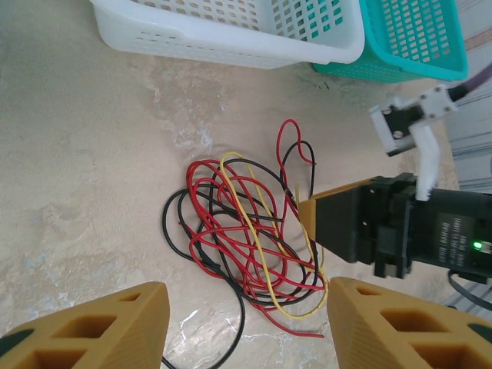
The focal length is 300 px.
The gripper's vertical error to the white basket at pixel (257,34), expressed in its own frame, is 3 in up.
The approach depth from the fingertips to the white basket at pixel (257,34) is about 7 in.
